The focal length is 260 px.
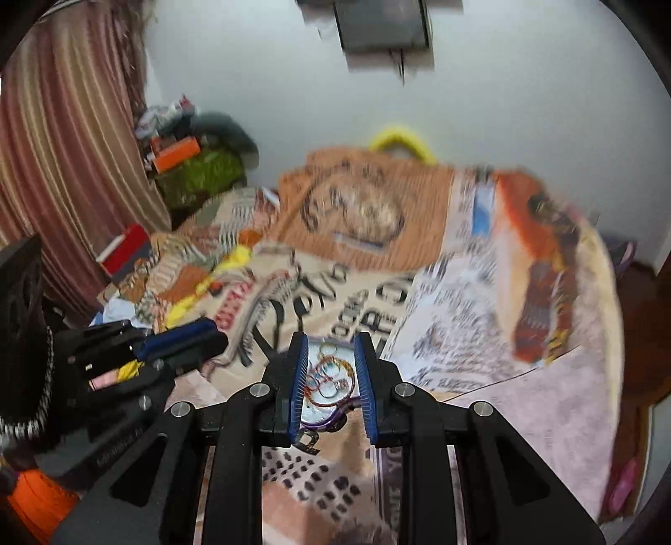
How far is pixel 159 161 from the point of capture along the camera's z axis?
1.121 meters

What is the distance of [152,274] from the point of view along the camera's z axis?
0.753 metres

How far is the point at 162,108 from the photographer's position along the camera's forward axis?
1239 millimetres

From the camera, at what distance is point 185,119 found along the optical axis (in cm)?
111.7

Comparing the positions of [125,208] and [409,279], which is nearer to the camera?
[409,279]

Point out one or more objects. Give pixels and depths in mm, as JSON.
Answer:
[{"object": "newspaper-covered desk", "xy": [482, 294], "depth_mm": 310}]

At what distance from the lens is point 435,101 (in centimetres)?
92.9

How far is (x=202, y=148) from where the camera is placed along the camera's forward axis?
1259 millimetres

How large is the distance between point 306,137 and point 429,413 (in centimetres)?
153.4

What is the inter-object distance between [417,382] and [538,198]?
0.537 meters

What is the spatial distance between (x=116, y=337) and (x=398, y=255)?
469mm

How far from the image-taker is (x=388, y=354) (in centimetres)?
28.0

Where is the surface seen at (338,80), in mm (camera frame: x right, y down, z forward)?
(55, -987, 1024)

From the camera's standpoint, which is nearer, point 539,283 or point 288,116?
point 539,283

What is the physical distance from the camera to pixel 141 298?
68.1cm

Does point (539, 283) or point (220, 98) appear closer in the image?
point (539, 283)

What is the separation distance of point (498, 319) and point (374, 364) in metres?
0.278

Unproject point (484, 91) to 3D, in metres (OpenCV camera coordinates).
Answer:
(0.711, -0.843, 0.781)
